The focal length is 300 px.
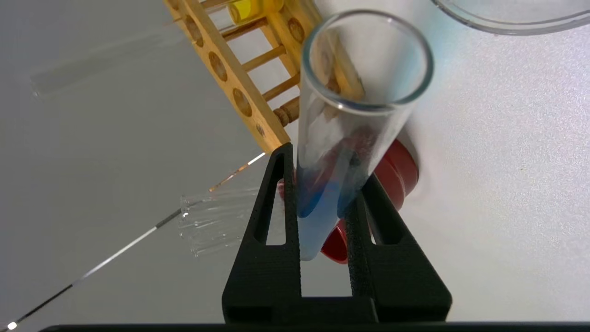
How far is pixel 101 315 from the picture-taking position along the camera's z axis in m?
0.345

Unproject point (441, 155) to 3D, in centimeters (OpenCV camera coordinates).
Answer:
(10.8, -0.6, 21.3)

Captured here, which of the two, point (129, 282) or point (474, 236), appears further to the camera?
point (129, 282)

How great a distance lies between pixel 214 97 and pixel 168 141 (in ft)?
0.288

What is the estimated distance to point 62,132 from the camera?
1.140 ft

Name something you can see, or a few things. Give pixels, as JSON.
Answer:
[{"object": "shallow clear glass dish", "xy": [507, 20]}]

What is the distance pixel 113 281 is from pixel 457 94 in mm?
402

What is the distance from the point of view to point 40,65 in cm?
34.5

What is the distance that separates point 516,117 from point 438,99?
0.147 feet

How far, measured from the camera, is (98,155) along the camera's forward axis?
1.175ft

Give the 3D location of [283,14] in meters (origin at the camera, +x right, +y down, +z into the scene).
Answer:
(-0.007, -0.119, 0.238)

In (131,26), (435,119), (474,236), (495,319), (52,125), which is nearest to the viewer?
(435,119)

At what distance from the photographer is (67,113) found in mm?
351

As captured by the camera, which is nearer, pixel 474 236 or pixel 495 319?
pixel 474 236

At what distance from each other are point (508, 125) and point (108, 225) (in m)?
0.404

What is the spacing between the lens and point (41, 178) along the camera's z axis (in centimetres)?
33.6

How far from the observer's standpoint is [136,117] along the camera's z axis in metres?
0.376

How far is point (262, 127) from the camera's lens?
0.683 feet
